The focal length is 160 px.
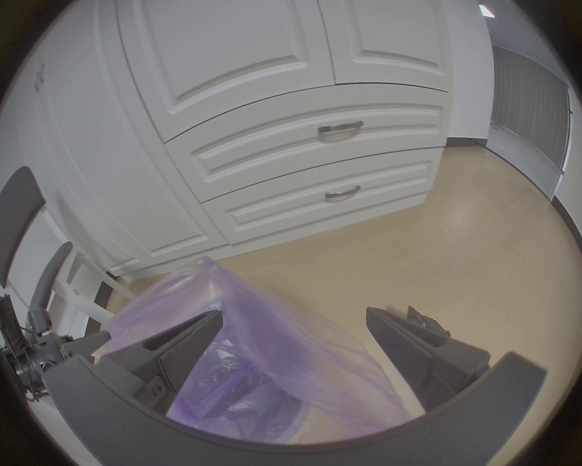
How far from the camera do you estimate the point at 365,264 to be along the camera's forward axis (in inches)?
17.88

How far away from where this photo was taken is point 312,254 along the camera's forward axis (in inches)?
20.68

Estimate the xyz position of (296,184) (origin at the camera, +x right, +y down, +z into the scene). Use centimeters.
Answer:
(1.5, -13.0, 41.0)

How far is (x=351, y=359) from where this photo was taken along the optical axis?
289 mm

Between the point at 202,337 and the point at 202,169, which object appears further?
the point at 202,169

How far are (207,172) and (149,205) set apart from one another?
225mm

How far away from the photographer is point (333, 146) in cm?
34.6

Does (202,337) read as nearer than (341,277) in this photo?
Yes

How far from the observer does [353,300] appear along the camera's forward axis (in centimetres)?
39.0

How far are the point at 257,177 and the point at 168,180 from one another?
0.238 m

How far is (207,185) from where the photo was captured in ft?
1.203

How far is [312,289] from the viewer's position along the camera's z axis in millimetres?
443

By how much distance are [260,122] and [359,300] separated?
1.622 feet

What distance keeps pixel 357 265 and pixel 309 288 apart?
0.164m

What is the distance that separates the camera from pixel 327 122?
0.990ft

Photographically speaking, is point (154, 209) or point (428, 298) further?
point (154, 209)

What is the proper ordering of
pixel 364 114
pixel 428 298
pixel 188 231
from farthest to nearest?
1. pixel 188 231
2. pixel 428 298
3. pixel 364 114

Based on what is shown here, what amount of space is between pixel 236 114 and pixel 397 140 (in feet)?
1.350

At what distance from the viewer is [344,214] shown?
0.527 meters

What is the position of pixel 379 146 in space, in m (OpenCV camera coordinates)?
(0.236, -0.232, 0.352)

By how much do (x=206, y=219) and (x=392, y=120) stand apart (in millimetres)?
583

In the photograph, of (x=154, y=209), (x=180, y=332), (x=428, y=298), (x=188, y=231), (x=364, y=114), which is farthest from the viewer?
(x=188, y=231)

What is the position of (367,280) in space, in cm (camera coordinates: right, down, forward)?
(22.0, 13.6, 41.8)
